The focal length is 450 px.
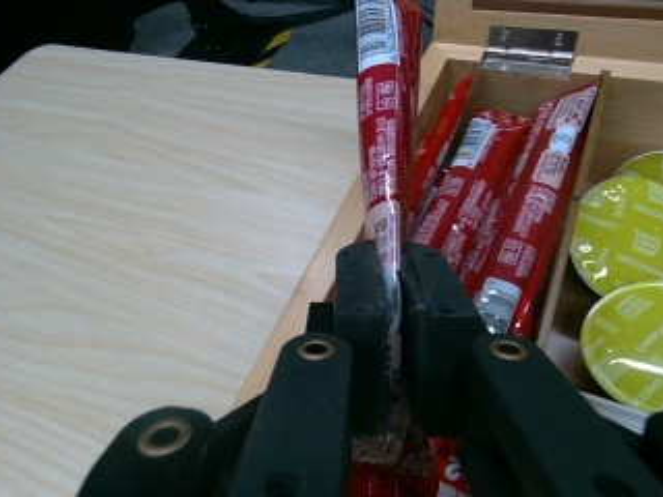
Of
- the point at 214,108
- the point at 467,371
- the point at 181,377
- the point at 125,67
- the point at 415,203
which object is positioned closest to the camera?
the point at 467,371

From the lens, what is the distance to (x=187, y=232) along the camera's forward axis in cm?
28.7

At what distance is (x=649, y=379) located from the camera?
0.14 meters

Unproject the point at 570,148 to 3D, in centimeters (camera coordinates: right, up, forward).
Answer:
(9.0, 3.8, 16.5)

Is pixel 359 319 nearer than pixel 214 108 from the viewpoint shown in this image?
Yes

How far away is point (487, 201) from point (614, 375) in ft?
0.25

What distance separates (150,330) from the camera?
25.4cm

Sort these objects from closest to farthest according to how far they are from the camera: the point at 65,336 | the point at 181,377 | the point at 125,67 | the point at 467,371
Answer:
the point at 467,371 < the point at 181,377 < the point at 65,336 < the point at 125,67

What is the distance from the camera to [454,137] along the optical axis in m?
0.20

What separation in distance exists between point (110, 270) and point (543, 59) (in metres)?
0.27

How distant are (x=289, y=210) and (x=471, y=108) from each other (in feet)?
0.40

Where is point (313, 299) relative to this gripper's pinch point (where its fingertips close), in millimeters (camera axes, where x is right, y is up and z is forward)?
(-19, -11, 43)

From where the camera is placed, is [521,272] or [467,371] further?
[521,272]

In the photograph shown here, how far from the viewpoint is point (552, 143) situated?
0.17m

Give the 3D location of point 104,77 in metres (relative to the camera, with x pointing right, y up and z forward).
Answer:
(-0.204, 0.154, 0.412)

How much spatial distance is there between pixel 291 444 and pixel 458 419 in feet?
0.12

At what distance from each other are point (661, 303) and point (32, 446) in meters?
0.29

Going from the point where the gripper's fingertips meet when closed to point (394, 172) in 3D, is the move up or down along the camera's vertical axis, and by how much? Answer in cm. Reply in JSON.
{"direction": "up", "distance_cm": 2.4}

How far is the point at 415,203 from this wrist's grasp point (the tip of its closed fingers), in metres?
0.07

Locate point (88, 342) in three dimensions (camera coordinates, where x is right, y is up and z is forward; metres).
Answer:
(-0.137, -0.053, 0.259)

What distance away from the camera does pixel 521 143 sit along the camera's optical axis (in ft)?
0.61

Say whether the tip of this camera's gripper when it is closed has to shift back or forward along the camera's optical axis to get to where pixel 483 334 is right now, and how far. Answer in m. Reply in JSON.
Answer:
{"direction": "back", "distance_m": 0.036}

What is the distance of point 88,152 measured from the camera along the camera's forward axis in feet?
1.17

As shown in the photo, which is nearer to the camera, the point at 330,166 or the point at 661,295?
the point at 661,295

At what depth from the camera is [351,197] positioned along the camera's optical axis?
0.579 feet

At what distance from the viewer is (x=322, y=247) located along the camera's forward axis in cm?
16.7

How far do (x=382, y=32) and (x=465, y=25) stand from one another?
11.7 cm
